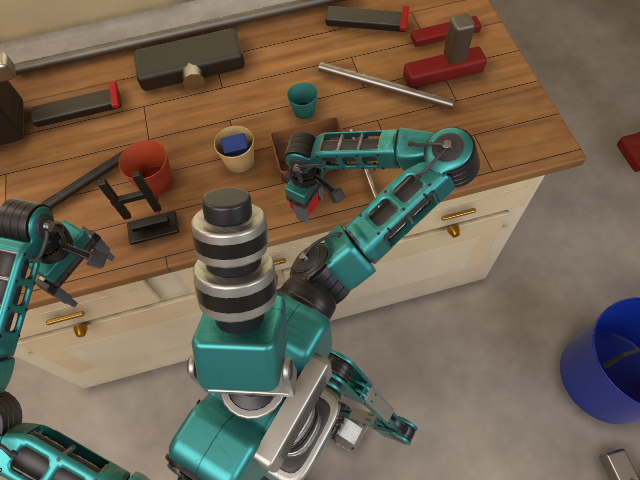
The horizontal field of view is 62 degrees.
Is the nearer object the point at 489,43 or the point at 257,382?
the point at 257,382

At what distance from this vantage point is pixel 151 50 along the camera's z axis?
4.851ft

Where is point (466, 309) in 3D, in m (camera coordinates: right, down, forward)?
(0.566, 0.268, 2.039)

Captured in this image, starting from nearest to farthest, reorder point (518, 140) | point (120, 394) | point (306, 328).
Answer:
1. point (306, 328)
2. point (518, 140)
3. point (120, 394)

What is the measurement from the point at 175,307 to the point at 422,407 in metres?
0.95

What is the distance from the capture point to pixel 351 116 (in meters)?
1.41

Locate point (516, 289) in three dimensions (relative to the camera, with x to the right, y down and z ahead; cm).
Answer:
(76.9, 19.4, 206.5)

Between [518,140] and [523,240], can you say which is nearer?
[518,140]

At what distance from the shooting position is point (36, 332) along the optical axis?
1.43m

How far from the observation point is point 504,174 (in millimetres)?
1303

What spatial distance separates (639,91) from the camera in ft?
8.14

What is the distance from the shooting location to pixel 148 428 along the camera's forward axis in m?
1.90

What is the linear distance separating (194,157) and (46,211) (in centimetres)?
61.9

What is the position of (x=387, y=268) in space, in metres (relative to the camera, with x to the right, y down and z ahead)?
(0.216, 0.091, 1.689)

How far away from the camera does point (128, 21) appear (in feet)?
9.46

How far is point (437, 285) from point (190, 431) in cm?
140.1

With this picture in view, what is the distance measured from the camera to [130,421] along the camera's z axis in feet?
6.27

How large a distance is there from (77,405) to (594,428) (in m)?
1.84

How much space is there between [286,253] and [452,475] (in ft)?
3.27

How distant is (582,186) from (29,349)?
2.17m

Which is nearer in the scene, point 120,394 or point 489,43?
point 489,43

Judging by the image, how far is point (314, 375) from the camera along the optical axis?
2.647ft

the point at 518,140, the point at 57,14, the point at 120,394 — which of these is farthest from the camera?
the point at 57,14
